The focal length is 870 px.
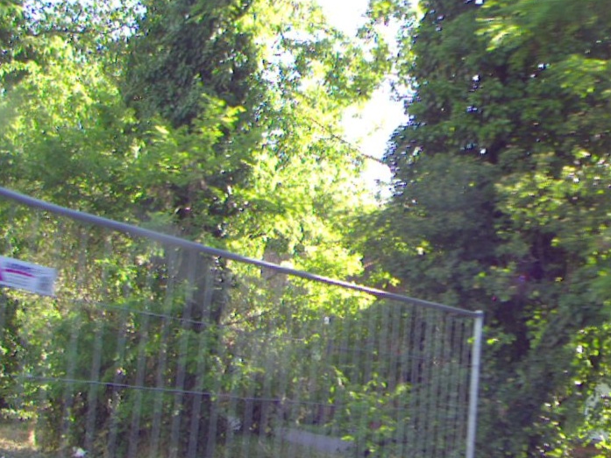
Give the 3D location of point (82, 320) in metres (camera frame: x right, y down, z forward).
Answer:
(-2.43, 0.99, 9.66)

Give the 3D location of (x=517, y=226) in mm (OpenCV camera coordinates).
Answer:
(1715, -20, 6957)

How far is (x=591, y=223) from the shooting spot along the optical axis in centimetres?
714

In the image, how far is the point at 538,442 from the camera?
27.1ft

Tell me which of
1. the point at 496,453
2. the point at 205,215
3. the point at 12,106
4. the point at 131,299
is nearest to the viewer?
the point at 496,453

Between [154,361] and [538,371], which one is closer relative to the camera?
[538,371]

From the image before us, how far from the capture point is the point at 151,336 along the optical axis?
1017 centimetres

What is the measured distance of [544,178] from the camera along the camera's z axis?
6889mm

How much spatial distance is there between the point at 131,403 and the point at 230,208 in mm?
2695

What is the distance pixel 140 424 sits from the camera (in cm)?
1019

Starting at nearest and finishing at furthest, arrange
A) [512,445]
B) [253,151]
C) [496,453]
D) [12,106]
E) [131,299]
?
[512,445] → [496,453] → [253,151] → [131,299] → [12,106]

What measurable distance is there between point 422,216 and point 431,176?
0.45 meters

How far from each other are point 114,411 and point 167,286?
172cm

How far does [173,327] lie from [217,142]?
6.53ft

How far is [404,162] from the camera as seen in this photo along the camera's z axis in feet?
22.9

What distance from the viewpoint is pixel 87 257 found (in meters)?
11.1

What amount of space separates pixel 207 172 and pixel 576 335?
12.8 ft

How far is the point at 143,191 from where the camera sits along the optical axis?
8905 millimetres

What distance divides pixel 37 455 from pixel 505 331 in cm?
598

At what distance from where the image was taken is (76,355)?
8514 mm

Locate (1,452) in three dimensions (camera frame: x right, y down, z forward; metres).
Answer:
(-3.52, 2.49, 10.04)

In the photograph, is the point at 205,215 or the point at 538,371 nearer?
the point at 538,371
